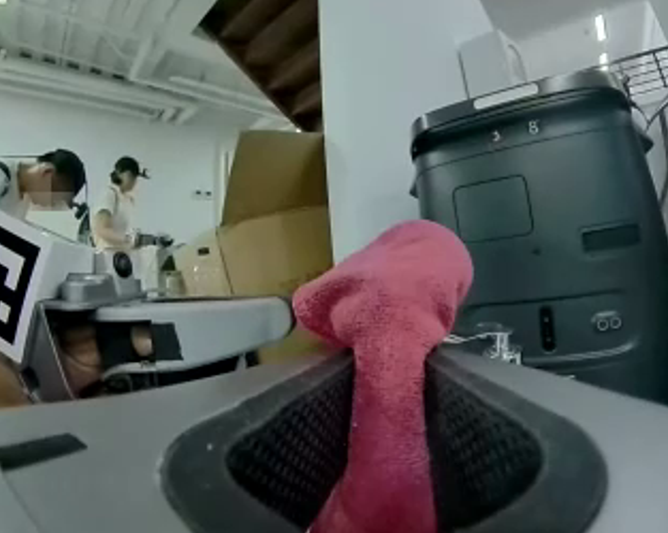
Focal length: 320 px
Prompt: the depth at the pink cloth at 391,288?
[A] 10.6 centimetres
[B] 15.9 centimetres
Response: [A] 10.6 centimetres

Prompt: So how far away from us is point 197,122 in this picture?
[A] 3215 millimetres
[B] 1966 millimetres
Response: [A] 3215 millimetres

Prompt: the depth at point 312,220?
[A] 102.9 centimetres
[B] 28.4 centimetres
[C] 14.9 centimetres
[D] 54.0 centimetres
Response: [A] 102.9 centimetres

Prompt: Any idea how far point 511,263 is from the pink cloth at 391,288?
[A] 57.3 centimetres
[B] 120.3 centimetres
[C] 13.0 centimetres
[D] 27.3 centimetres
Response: [A] 57.3 centimetres

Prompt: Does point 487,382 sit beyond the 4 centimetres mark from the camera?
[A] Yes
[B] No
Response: [A] Yes

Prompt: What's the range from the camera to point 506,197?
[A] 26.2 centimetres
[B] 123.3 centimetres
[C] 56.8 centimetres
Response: [C] 56.8 centimetres

